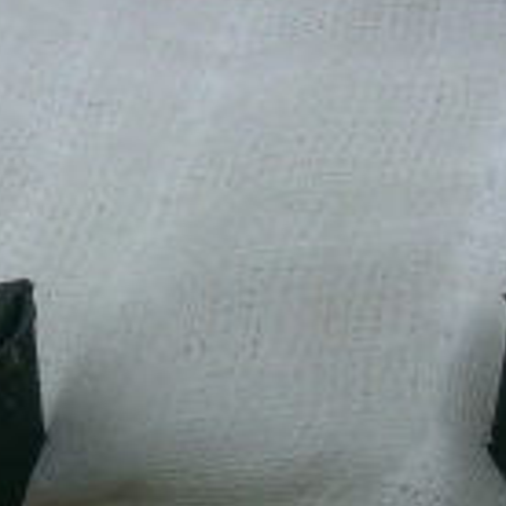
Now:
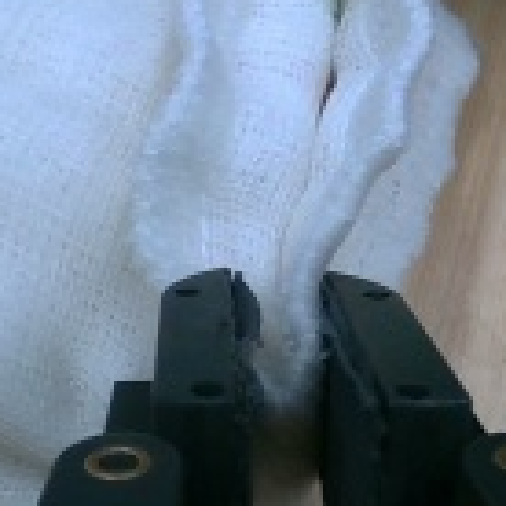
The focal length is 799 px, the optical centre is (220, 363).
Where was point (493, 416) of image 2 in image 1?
out of view
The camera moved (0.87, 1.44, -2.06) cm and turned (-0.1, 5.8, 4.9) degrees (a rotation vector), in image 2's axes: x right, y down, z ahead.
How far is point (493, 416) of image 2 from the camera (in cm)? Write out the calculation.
In image 1: out of view, so can't triangulate
Estimated depth ≈ 12.6 cm
